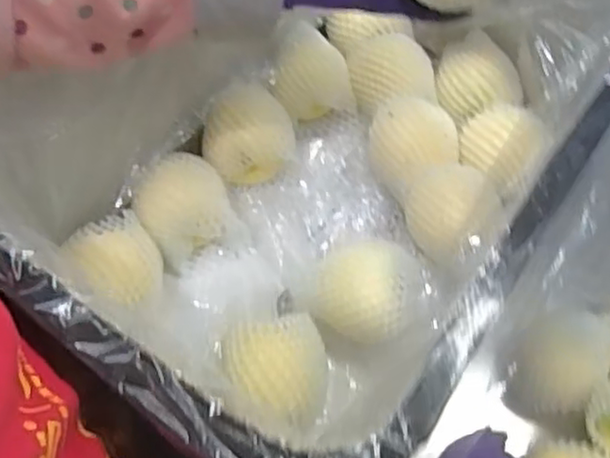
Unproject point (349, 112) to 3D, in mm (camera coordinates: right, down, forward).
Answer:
(46, -120, 658)

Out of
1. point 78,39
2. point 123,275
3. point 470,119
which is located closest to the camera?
point 78,39

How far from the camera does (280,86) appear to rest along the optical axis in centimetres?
63.1

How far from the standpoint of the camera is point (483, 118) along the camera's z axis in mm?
605

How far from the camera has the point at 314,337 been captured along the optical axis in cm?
52.5

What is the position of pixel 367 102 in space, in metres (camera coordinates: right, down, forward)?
(0.064, -0.129, 0.652)

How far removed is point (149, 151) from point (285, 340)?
0.20m

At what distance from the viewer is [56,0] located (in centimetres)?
35.2

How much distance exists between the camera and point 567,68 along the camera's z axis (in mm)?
496

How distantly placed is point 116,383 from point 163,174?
0.919 feet

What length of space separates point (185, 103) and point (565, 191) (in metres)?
0.34

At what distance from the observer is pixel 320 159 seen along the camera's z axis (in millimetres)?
652

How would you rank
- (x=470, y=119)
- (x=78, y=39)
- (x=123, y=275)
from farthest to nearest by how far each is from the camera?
(x=470, y=119)
(x=123, y=275)
(x=78, y=39)

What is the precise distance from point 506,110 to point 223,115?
0.26 metres

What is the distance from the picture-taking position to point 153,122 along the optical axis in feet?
1.81

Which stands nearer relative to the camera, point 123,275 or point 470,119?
point 123,275

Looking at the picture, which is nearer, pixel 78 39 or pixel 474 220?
pixel 78 39

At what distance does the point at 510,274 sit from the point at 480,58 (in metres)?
0.35

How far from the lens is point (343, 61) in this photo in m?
0.65

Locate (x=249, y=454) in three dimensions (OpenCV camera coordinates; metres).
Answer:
(-0.024, 0.100, 0.303)

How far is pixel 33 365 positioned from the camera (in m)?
0.32

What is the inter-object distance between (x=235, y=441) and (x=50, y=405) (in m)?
0.08
